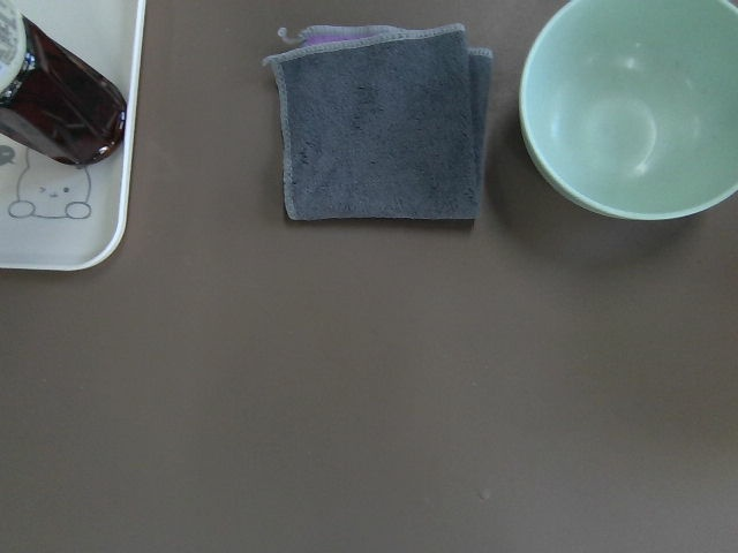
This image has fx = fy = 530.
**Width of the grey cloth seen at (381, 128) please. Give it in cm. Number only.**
13

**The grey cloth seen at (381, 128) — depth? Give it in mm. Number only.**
342

